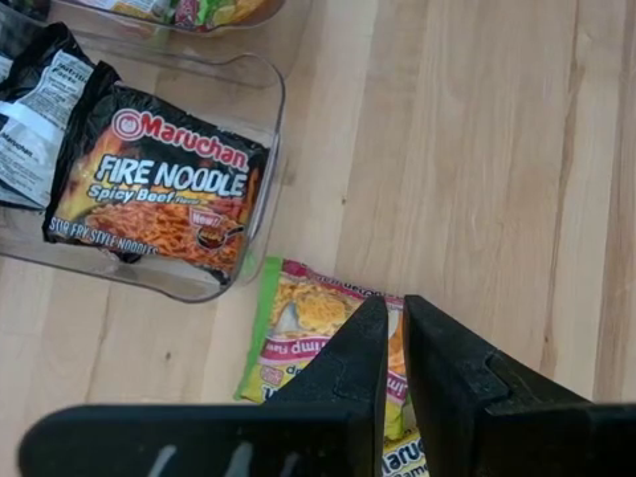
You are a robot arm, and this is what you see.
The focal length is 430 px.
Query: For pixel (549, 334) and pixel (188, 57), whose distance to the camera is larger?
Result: Pixel (188, 57)
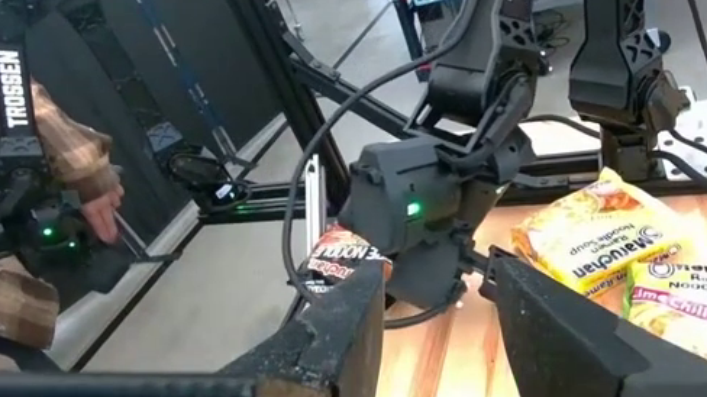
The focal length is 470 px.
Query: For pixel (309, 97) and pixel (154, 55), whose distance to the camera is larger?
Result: Pixel (154, 55)
